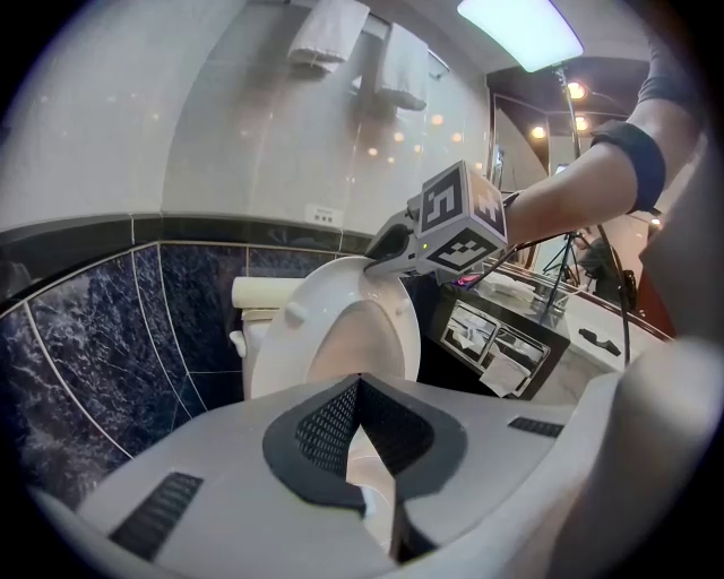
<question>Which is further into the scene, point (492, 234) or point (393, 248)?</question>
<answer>Of the two, point (492, 234) and point (393, 248), the farther is point (393, 248).</answer>
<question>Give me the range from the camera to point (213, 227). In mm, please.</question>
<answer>The z-distance from the camera to point (213, 227) is 309 mm.</answer>
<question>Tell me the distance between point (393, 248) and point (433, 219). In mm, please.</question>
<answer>The Euclidean distance from point (393, 248) to point (433, 219) measures 132 mm.</answer>
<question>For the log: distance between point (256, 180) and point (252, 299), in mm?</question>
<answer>The direct distance between point (256, 180) and point (252, 299) works out to 269 mm.</answer>
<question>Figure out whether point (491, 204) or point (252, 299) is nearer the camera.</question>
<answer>From the camera's viewpoint, the closer of point (252, 299) and point (491, 204) is point (491, 204).</answer>
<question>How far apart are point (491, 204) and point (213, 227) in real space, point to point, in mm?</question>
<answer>The 3D distance between point (491, 204) and point (213, 227) comes to 491 mm.</answer>
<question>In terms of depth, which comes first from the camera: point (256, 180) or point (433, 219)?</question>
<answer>Of point (256, 180) and point (433, 219), the one in front from the camera's view is point (433, 219).</answer>
